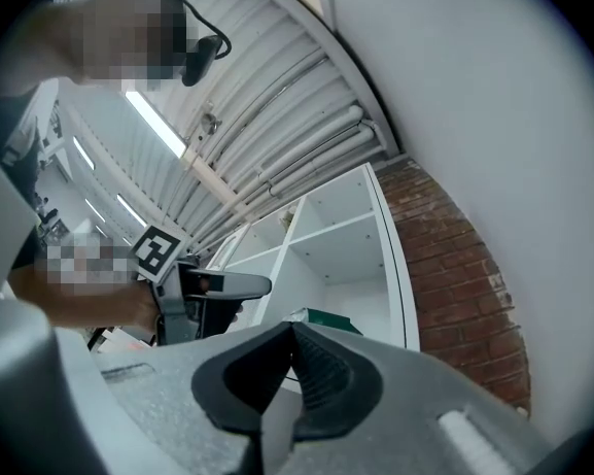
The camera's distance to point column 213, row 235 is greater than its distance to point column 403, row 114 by 158.0 cm.
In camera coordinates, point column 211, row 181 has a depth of 185.1 cm.
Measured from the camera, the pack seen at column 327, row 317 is 27.2 cm away.
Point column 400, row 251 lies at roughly 23.8 cm from the camera.
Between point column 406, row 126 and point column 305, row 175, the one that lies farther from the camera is point column 305, row 175.
